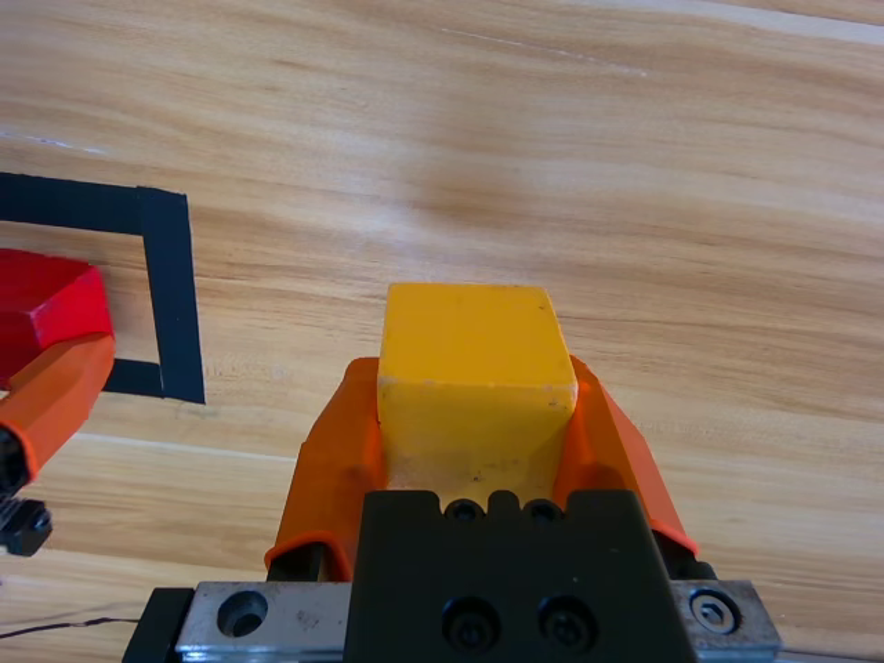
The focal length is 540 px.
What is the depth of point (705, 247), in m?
0.220
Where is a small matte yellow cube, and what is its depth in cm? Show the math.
Pixel: (477, 383)
Endpoints: (379, 395), (576, 395)
Apparent span = 576 − 379 = 197 px
Physical span ≈ 4.2 cm
Depth = focal length × physical span ÷ apparent span = 540 × 4.2 ÷ 197 = 11.5 cm
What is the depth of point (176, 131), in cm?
20.3
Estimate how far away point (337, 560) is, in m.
0.086
